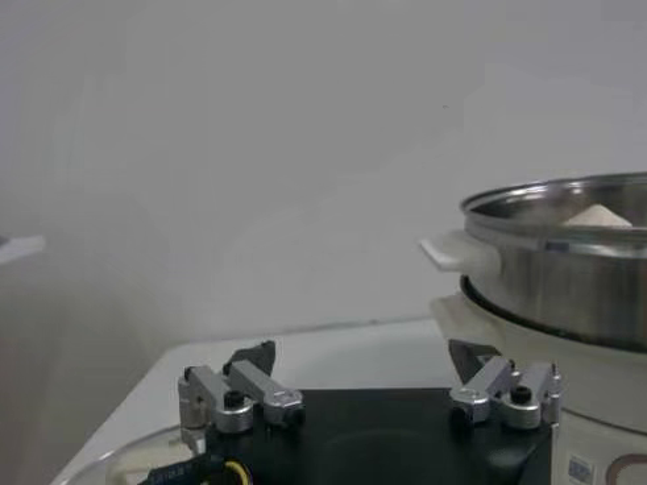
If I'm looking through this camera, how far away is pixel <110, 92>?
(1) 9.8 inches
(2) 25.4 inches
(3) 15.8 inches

(2)

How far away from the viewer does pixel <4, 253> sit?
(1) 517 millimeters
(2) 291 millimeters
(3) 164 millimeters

(1)

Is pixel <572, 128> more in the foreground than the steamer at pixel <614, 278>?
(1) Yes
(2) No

(2)

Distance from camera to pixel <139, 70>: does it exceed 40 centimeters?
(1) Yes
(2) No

(1)

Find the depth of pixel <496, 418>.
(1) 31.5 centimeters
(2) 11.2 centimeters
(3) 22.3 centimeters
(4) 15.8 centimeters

(4)

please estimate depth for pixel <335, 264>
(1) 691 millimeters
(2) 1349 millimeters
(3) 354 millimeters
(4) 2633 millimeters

(1)

